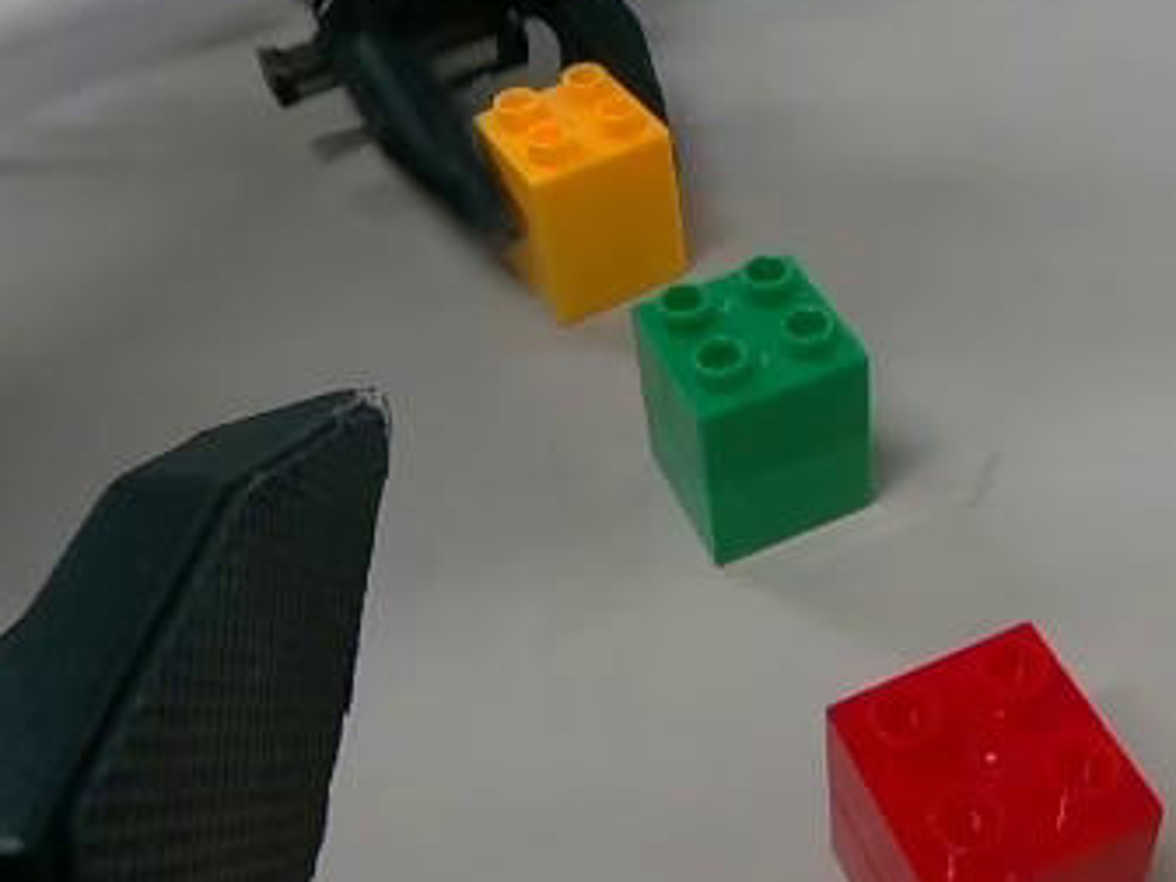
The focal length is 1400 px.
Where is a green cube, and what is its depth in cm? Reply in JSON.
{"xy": [757, 372], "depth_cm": 21.8}
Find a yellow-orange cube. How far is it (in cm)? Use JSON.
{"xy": [586, 159], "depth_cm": 26.6}
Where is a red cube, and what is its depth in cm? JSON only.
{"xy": [999, 817], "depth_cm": 15.7}
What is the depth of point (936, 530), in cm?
23.8
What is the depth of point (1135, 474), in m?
0.245
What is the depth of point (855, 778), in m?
0.166
